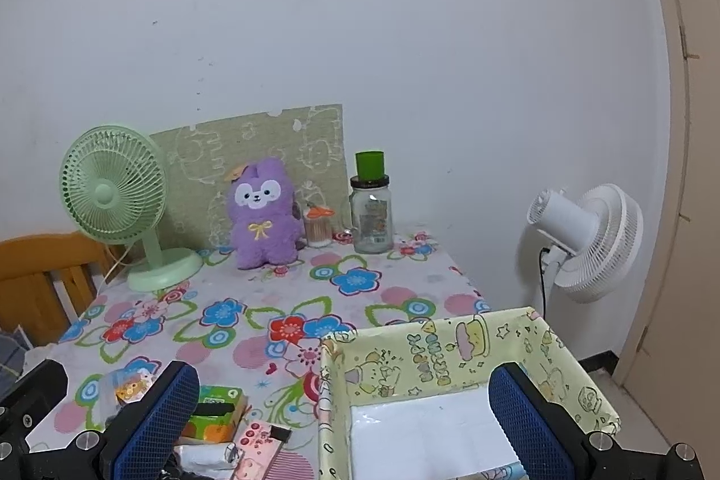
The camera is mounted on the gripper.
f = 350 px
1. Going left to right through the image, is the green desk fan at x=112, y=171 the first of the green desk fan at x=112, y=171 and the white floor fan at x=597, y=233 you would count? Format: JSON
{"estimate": "yes"}
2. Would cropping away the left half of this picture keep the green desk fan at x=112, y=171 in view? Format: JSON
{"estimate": "no"}
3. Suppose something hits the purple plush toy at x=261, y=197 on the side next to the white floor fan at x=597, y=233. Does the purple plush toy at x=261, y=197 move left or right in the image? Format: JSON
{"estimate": "left"}
